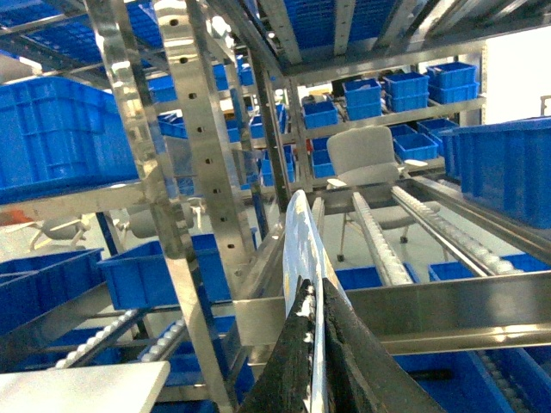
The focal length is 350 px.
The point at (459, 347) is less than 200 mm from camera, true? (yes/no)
no

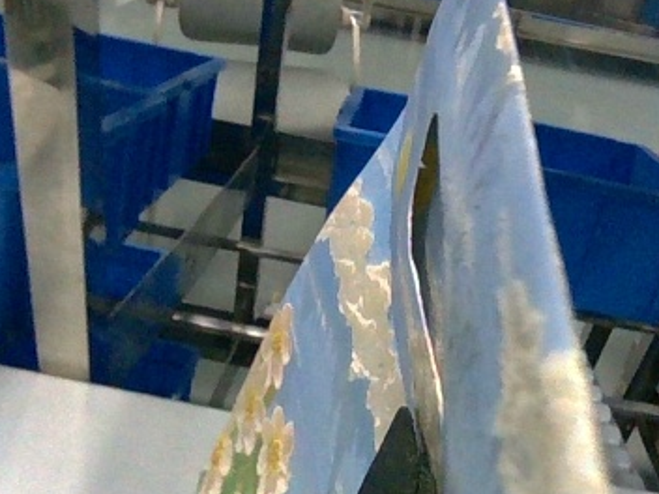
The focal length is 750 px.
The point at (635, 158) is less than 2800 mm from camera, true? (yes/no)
yes

